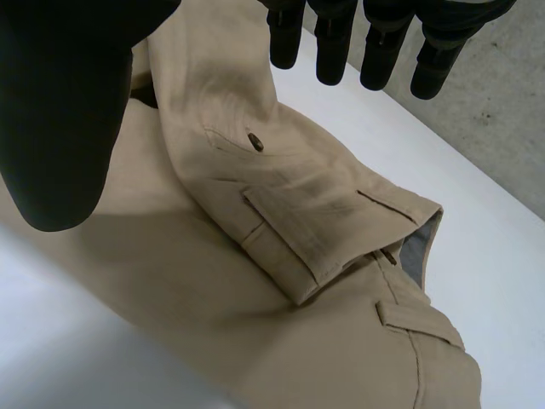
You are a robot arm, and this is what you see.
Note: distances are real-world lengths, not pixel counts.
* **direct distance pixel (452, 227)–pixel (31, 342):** 38.8cm
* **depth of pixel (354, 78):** 64.5cm
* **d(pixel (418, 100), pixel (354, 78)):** 13.7cm
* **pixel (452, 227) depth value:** 37.6cm
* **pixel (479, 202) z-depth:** 48.1cm
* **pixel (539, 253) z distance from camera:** 45.2cm
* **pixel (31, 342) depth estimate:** 13.1cm
